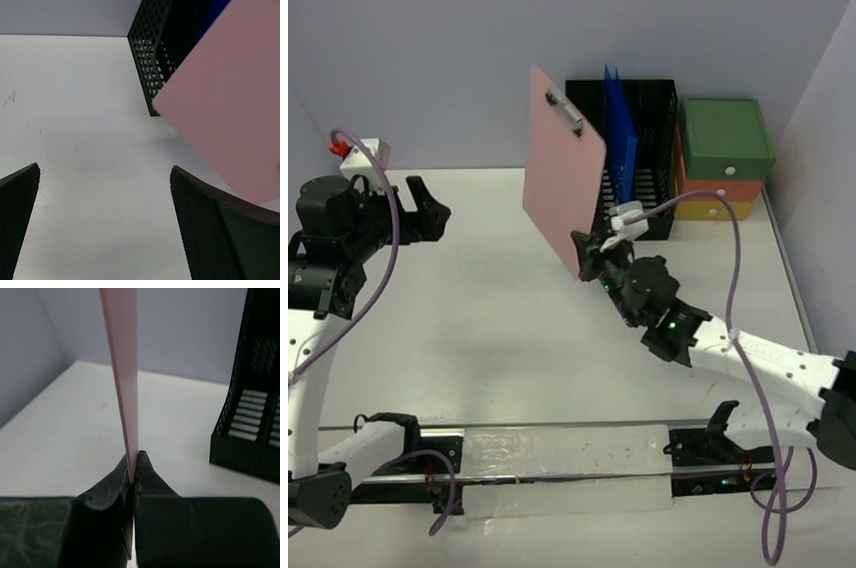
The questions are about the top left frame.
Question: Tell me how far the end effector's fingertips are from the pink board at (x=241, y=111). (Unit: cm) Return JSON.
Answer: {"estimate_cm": 21.2}

